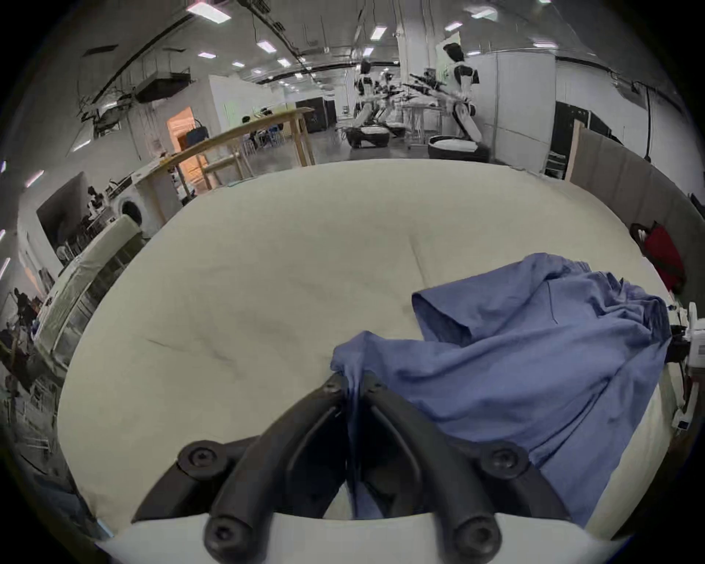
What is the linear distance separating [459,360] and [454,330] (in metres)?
0.037

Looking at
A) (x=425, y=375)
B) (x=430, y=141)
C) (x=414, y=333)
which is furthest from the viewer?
(x=430, y=141)

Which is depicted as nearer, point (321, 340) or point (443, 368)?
point (443, 368)

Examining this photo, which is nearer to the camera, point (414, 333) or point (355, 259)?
point (414, 333)

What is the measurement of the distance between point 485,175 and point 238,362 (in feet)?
2.750

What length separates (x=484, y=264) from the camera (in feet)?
0.874

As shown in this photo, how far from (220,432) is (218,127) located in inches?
285.00

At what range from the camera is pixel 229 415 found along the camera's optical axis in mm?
156

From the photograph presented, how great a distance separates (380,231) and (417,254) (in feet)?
0.276

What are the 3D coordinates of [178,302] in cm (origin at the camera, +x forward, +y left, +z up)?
(28.2, 30.7, -3.4)

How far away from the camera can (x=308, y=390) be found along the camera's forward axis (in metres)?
0.174

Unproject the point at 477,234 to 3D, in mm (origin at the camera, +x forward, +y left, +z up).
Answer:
(320, -219, 85)

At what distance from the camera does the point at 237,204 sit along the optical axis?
0.566m

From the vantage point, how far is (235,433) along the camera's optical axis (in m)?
0.144

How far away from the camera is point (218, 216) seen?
1.734 ft

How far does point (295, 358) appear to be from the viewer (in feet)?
0.653

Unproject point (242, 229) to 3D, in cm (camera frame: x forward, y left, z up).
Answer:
(42.8, 25.3, 12.2)

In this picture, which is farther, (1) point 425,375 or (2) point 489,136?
(2) point 489,136

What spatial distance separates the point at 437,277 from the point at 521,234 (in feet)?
0.788

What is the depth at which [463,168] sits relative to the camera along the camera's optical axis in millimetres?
623

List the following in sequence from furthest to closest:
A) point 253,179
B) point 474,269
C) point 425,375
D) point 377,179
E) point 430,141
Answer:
1. point 430,141
2. point 253,179
3. point 377,179
4. point 474,269
5. point 425,375

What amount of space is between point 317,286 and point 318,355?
0.098 m

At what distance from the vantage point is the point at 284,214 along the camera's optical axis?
17.58 inches
